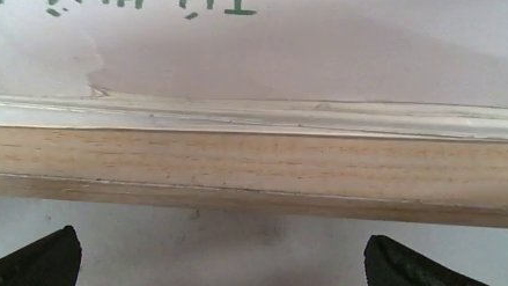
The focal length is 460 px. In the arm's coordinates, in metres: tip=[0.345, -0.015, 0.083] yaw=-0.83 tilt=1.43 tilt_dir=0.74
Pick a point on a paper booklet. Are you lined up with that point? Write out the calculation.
Paper booklet: at (432, 21)
Going straight down, the gripper lands at: (221, 242)
Error right in the image ≈ 0.047 m
Error up in the image ≈ 0.031 m
Image right, in the arm's axes = (cos(yaw), sin(yaw)) = (cos(-0.83), sin(-0.83)) = (0.675, -0.738)
Image up, in the arm's axes = (-sin(yaw), cos(yaw)) = (0.738, 0.675)
Move = error right · image right + error up · image up = 0.047 · (0.675, -0.738) + 0.031 · (0.738, 0.675) = (0.055, -0.014) m
New position = tip + move = (0.345, -0.015) + (0.055, -0.014) = (0.400, -0.029) m
Distance to move = √(0.055² + (-0.014)²) = 0.057 m
Lined up (within 0.02 m)? 0.057 ≥ 0.02, so no
